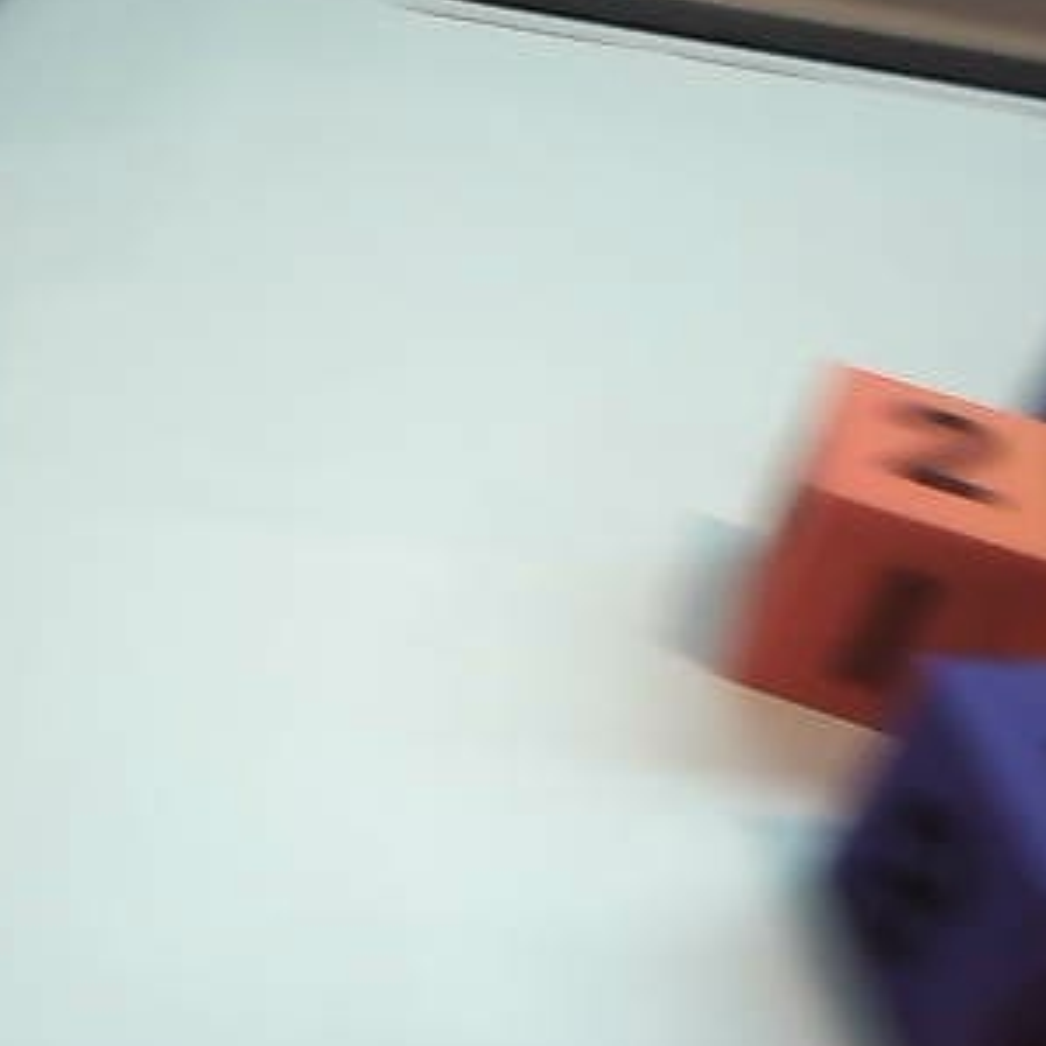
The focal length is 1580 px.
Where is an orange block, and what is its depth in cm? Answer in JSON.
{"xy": [935, 533], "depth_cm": 29.1}
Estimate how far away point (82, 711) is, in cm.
28.4
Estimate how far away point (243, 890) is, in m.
0.260
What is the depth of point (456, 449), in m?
0.371
